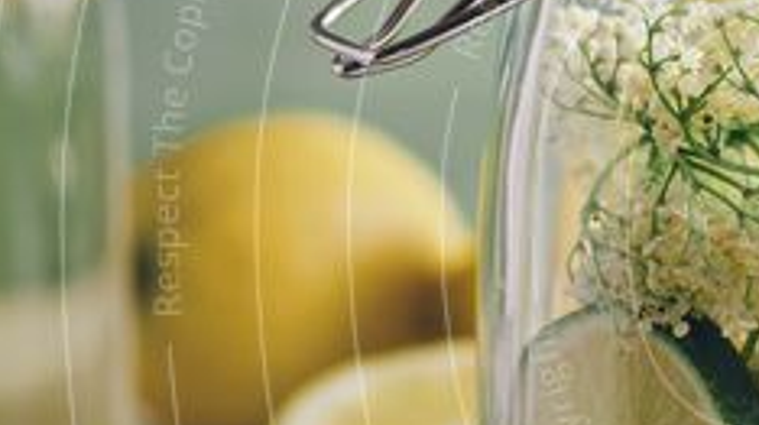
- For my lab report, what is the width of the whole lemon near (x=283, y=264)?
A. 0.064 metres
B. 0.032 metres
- A
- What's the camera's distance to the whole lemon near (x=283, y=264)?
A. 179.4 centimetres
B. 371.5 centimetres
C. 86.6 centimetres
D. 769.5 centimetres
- C
